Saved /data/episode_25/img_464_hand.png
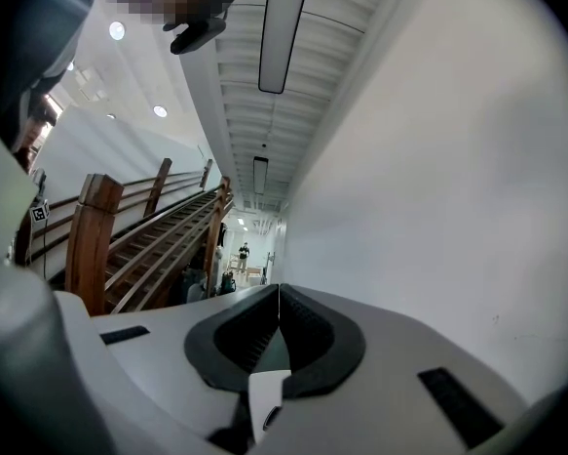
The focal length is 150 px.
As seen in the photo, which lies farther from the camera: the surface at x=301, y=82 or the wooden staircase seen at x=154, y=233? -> the wooden staircase seen at x=154, y=233
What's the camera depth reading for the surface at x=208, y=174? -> 4.21 m
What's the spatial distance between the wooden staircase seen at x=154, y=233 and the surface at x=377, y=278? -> 2.40 m
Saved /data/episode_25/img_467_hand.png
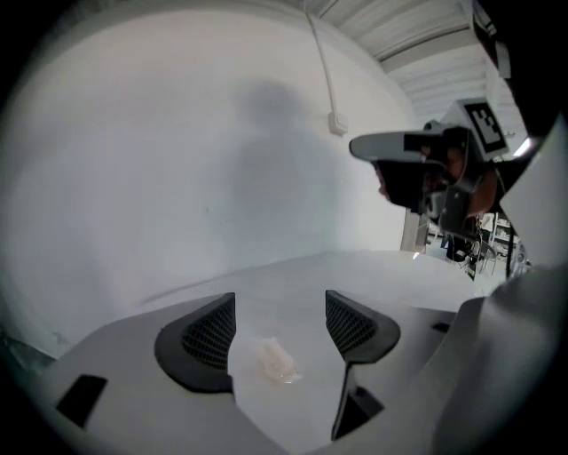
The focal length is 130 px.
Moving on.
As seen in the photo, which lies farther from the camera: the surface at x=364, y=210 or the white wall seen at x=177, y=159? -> the surface at x=364, y=210
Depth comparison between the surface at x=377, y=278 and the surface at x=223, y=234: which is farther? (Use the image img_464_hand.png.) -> the surface at x=223, y=234
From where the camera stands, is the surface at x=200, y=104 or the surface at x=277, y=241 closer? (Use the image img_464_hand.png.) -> the surface at x=200, y=104
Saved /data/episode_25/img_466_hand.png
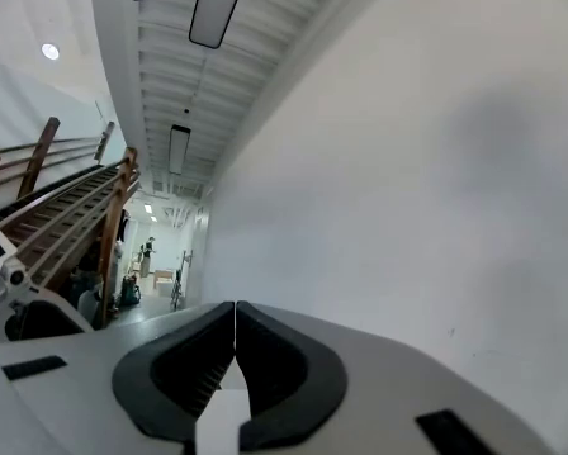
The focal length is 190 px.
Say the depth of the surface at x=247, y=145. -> 1.49 m
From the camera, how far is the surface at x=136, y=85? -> 1.06 m
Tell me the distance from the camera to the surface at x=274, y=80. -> 1.19 m
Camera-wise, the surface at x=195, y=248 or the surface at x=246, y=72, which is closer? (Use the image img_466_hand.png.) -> the surface at x=246, y=72
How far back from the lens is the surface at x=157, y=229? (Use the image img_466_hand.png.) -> 3.38 m
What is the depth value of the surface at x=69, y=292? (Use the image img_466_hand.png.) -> 0.96 m
